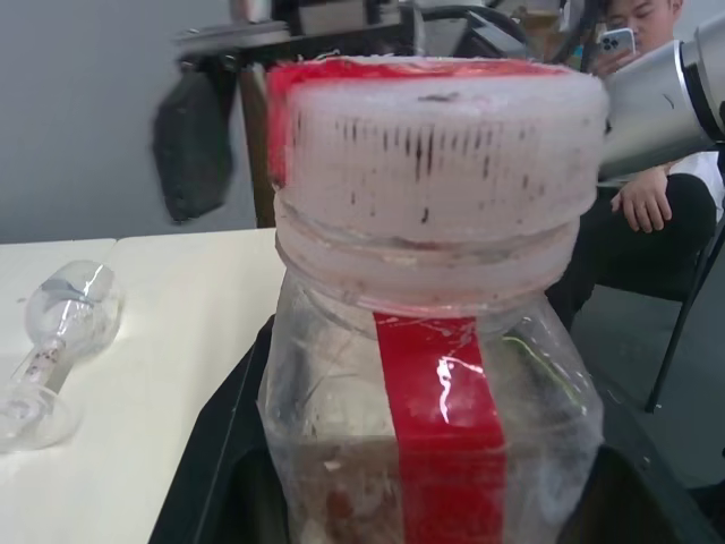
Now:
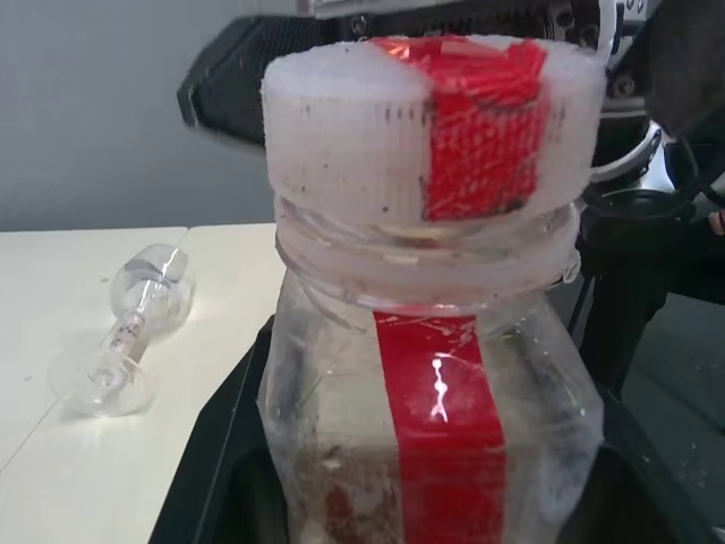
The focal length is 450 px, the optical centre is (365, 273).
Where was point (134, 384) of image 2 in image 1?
[53, 415]
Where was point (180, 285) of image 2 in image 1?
[105, 303]
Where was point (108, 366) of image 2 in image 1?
[22, 398]
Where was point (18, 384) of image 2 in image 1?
out of view
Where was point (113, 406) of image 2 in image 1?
[30, 439]
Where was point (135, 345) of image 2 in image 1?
[54, 371]
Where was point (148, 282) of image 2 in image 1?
[69, 303]
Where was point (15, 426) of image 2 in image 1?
out of view
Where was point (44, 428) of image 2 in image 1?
out of view
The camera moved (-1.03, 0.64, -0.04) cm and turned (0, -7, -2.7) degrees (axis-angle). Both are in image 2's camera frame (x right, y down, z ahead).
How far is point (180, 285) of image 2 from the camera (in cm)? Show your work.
Same point in image 1: (105, 303)
Lens distortion: small
With the camera's turn undone = (105, 303) rotated by (0, 7, 2.7) degrees = (173, 291)
Parallax in x = 173 − 180 = -7 px, too small to triangulate
Depth ≈ 45.5 cm
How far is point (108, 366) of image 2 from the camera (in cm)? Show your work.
Same point in image 1: (22, 398)
Lens distortion: too large to triangulate
Depth ≈ 37.3 cm
